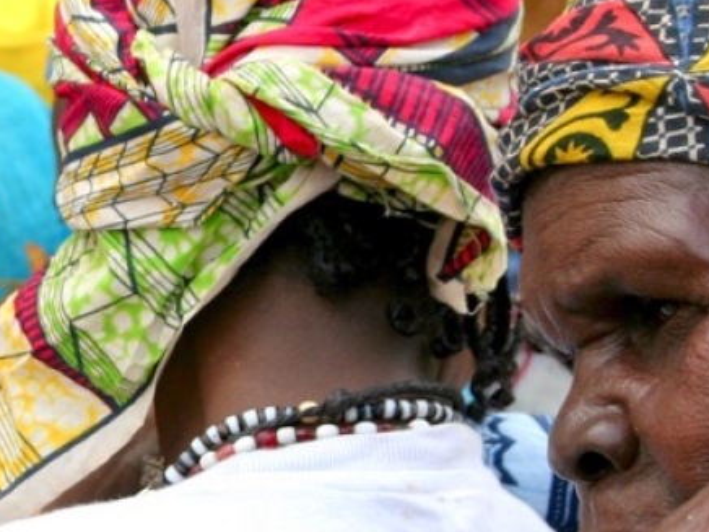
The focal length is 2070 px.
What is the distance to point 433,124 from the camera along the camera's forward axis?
6.28 ft

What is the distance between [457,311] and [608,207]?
610 millimetres

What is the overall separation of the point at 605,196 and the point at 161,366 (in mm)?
684

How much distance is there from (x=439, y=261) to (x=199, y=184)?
0.81 feet

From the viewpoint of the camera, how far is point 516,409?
3161mm

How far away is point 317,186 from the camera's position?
1.89m

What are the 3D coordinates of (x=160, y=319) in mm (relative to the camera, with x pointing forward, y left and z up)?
(1921, 181, -50)

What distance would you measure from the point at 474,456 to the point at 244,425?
229 mm

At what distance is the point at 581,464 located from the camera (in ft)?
4.68

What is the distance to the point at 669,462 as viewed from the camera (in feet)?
4.49

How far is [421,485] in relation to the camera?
1.81m

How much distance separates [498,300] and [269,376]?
399mm

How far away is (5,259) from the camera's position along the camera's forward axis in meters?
2.86

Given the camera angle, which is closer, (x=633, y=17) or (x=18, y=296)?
(x=633, y=17)

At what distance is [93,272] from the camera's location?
1.97m

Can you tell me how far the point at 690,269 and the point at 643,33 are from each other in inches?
6.3

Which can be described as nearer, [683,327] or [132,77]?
[683,327]

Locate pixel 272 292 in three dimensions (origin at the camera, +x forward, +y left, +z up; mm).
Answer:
(1926, 76, -24)

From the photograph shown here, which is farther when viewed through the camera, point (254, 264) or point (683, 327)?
point (254, 264)

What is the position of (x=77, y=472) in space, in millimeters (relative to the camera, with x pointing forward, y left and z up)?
(2047, 276, -206)

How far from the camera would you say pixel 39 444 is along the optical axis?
2054 millimetres
